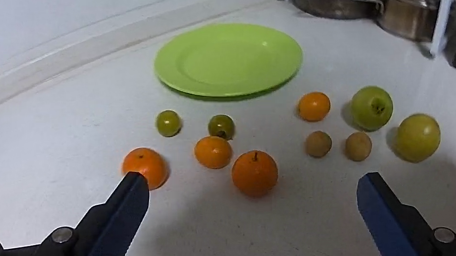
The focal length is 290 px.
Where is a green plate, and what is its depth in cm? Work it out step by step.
Pixel: (217, 61)
Edges: (154, 62), (302, 58)
Size in pixels = √((302 − 154)² + (62 − 58)²) = 148 px
Real size ≈ 21.9 cm
Depth = focal length × real size / size in pixels = 290 × 21.9 / 148 = 42.9 cm
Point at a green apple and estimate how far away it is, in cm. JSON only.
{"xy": [371, 101], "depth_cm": 29.9}
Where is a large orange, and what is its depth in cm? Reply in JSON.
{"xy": [142, 160], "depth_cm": 24.7}
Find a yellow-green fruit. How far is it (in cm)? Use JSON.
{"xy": [419, 136], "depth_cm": 25.7}
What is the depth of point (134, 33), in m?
0.513
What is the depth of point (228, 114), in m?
0.350
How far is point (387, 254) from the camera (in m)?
0.076
